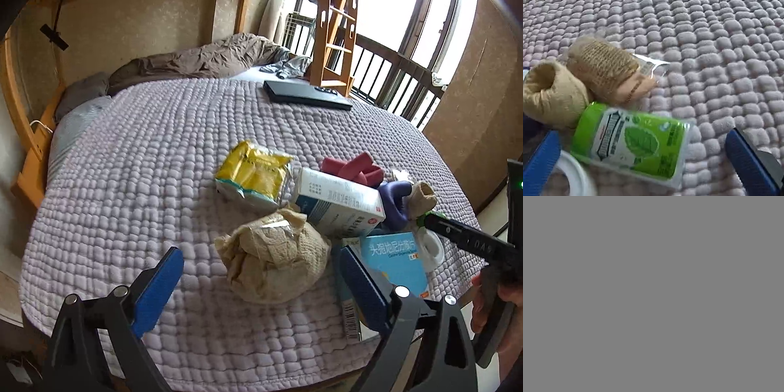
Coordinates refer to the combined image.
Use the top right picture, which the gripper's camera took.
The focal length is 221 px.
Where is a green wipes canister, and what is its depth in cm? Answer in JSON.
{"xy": [634, 144], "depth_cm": 10.3}
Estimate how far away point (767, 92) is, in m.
0.12
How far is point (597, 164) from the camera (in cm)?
10.7
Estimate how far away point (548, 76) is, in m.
0.12
